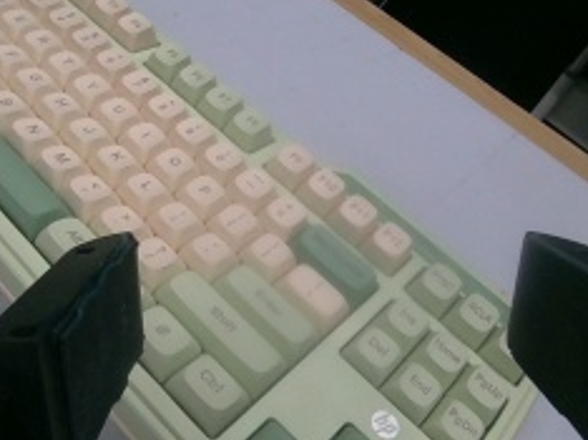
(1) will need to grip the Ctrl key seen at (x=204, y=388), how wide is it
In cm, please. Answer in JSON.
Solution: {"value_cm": 2.1}
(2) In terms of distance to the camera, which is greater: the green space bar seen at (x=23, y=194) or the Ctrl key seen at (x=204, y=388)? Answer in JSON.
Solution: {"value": "green space bar"}
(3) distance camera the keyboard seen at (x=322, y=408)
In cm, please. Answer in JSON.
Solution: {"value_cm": 18.4}
